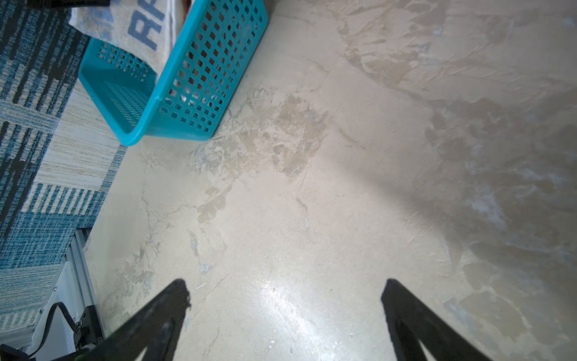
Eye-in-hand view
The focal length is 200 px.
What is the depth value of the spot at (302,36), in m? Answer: 0.262
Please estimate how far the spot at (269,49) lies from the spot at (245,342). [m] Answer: 0.345
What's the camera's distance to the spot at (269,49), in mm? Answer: 287
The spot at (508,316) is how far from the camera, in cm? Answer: 13.1
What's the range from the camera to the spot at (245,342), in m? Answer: 0.223
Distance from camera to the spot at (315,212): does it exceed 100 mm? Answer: yes
